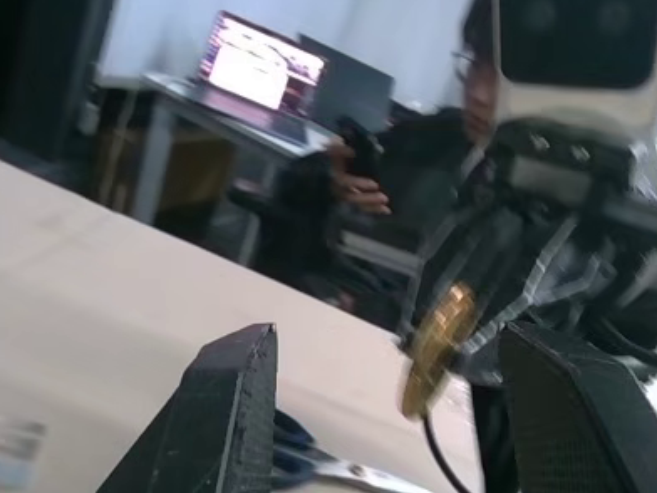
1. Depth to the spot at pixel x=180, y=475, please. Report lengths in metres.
In camera coordinates, the spot at pixel x=180, y=475 has a depth of 0.064 metres.
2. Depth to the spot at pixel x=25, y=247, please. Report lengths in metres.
In camera coordinates, the spot at pixel x=25, y=247 has a depth of 0.518 metres.
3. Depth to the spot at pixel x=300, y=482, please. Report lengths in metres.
In camera coordinates, the spot at pixel x=300, y=482 has a depth of 0.383 metres.
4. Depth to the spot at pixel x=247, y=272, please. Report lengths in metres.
In camera coordinates, the spot at pixel x=247, y=272 has a depth of 0.649 metres.
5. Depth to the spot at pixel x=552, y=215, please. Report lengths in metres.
In camera coordinates, the spot at pixel x=552, y=215 has a depth of 0.165 metres.
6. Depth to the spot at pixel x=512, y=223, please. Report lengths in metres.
In camera coordinates, the spot at pixel x=512, y=223 has a depth of 0.162 metres.
